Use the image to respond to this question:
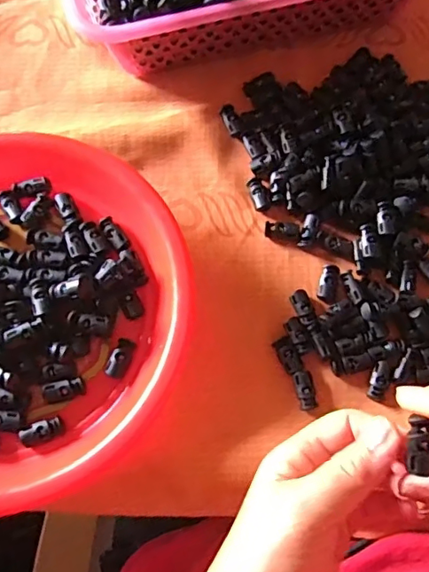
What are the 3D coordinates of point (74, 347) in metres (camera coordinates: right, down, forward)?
(-0.094, 0.042, 0.365)

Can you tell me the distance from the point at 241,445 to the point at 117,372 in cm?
9.7

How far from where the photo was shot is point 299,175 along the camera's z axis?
0.405m

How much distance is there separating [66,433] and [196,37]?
0.318 m

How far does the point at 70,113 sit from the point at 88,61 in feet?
0.180

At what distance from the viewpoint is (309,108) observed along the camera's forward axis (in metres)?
0.434

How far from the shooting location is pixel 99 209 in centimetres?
40.1

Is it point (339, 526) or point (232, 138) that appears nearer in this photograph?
point (339, 526)

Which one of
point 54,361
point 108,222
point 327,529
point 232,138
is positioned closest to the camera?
point 327,529

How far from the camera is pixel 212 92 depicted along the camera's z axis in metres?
0.463

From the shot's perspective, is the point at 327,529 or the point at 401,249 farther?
the point at 401,249

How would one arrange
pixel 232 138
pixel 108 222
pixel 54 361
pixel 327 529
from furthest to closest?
pixel 232 138 → pixel 108 222 → pixel 54 361 → pixel 327 529

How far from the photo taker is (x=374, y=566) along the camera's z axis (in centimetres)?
33.0

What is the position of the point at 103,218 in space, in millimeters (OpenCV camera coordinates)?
(-82, -50, 400)

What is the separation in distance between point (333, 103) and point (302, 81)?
0.069 meters

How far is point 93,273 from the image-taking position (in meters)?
0.373

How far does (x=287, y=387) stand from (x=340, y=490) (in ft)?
0.456

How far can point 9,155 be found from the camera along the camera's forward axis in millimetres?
415

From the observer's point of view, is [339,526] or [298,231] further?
[298,231]

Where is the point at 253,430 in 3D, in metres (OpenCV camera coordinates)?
(0.028, 0.099, 0.362)

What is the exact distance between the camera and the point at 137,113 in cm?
45.3

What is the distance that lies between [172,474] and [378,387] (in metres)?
0.153

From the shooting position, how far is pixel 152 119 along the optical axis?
44.6 centimetres
